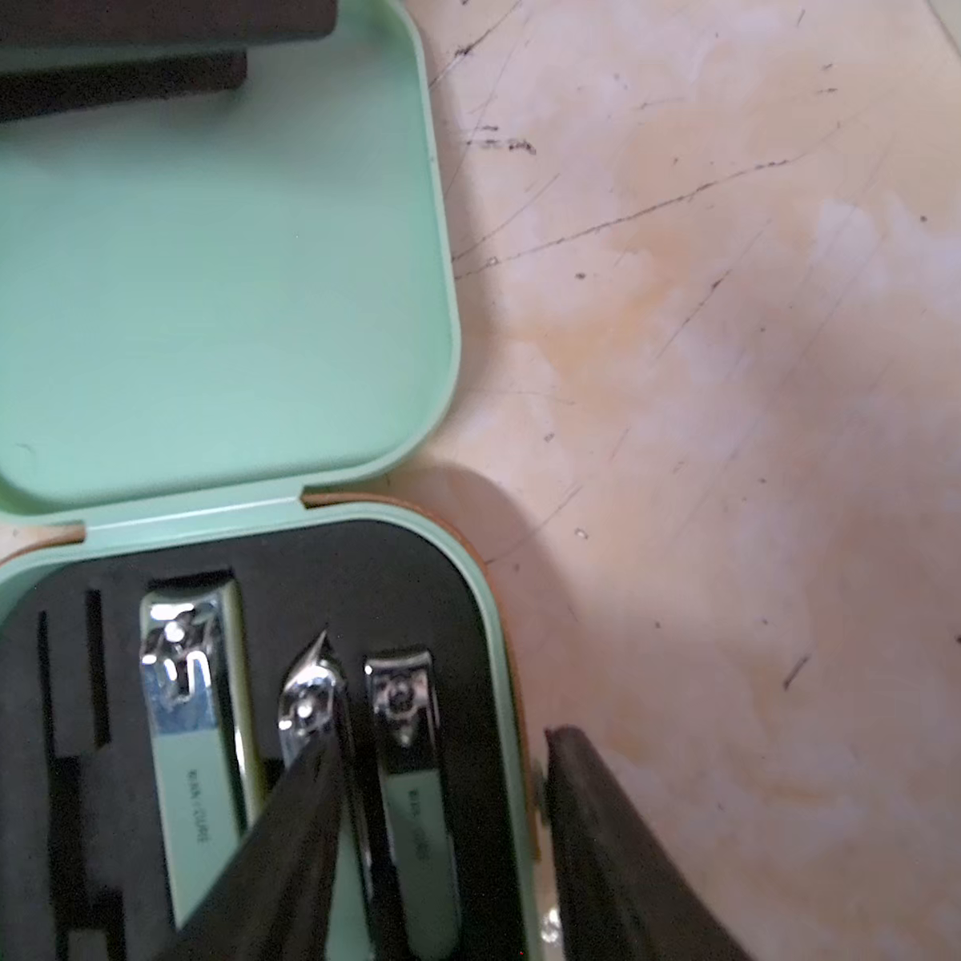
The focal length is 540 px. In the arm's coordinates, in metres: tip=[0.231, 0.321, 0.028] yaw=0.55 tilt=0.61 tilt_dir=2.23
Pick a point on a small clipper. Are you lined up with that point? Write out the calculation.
Small clipper: at (407, 722)
Spot straight below the gripper: (440, 767)
Gap right in the image ≈ -0.006 m
Gap up in the image ≈ 0.008 m
Image right, in the arm's axes = (cos(yaw), sin(yaw)) = (cos(0.55), sin(0.55)) = (0.853, 0.523)
Image up, in the arm's axes = (-sin(yaw), cos(yaw)) = (-0.523, 0.853)
Move = gap right · image right + gap up · image up = -0.006 · (0.853, 0.523) + 0.008 · (-0.523, 0.853) = (-0.009, 0.004) m
Target = tip + move = (0.231, 0.321) + (-0.009, 0.004) = (0.222, 0.325) m
Length of the move = √((-0.009)² + 0.004²) = 0.010 m
Lined up (within 0.02 m)? 0.010 < 0.02, so yes
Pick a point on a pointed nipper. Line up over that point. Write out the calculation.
Pointed nipper: at (311, 690)
Spot straight below the gripper: (440, 767)
Gap right in the image ≈ -0.025 m
Gap up in the image ≈ 0.013 m
Image right, in the arm's axes = (cos(yaw), sin(yaw)) = (cos(0.55), sin(0.55)) = (0.853, 0.523)
Image up, in the arm's axes = (-sin(yaw), cos(yaw)) = (-0.523, 0.853)
Move = gap right · image right + gap up · image up = -0.025 · (0.853, 0.523) + 0.013 · (-0.523, 0.853) = (-0.028, -0.002) m
Target = tip + move = (0.231, 0.321) + (-0.028, -0.002) = (0.203, 0.319) m
Length of the move = √((-0.028)² + (-0.002)²) = 0.028 m
Lined up before the move (within 0.02 m)? 0.028 ≥ 0.02, so no
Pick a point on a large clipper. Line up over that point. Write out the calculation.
Large clipper: at (190, 706)
Spot straight below the gripper: (440, 767)
Gap right in the image ≈ -0.047 m
Gap up in the image ≈ 0.010 m
Image right, in the arm's axes = (cos(yaw), sin(yaw)) = (cos(0.55), sin(0.55)) = (0.853, 0.523)
Image up, in the arm's axes = (-sin(yaw), cos(yaw)) = (-0.523, 0.853)
Move = gap right · image right + gap up · image up = -0.047 · (0.853, 0.523) + 0.010 · (-0.523, 0.853) = (-0.045, -0.016) m
Target = tip + move = (0.231, 0.321) + (-0.045, -0.016) = (0.186, 0.305) m
Length of the move = √((-0.045)² + (-0.016)²) = 0.048 m
Lined up before the move (within 0.02 m)? 0.048 ≥ 0.02, so no
